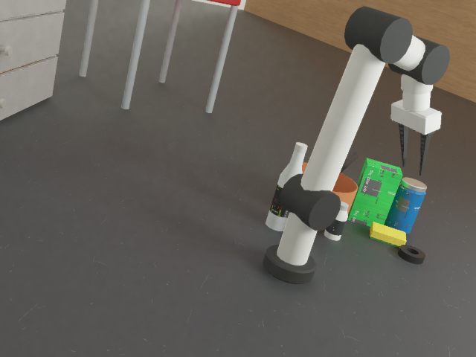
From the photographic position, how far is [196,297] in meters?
1.171

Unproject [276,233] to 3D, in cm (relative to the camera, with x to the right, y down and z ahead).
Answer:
(9.8, 14.1, 153.0)

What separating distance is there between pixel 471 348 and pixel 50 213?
37.26 inches

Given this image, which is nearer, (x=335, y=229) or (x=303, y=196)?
(x=303, y=196)

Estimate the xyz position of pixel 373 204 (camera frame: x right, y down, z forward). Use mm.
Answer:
(387, 75, 1712)

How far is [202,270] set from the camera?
4.167ft

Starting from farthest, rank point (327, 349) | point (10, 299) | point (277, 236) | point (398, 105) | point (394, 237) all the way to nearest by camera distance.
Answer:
point (394, 237), point (277, 236), point (398, 105), point (327, 349), point (10, 299)

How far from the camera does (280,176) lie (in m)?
1.518

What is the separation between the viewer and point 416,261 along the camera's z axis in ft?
5.164

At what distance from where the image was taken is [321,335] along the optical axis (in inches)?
45.67

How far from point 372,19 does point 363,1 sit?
4.574 metres

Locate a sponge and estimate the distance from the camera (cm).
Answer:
(387, 235), 163.7 cm

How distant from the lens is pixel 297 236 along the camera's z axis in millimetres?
1298

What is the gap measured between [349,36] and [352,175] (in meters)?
1.003

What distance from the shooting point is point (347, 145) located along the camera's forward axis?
124.0cm

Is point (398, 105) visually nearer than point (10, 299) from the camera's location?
No

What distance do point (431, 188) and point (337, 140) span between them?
1.148m

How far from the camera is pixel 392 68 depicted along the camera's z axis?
1.364m
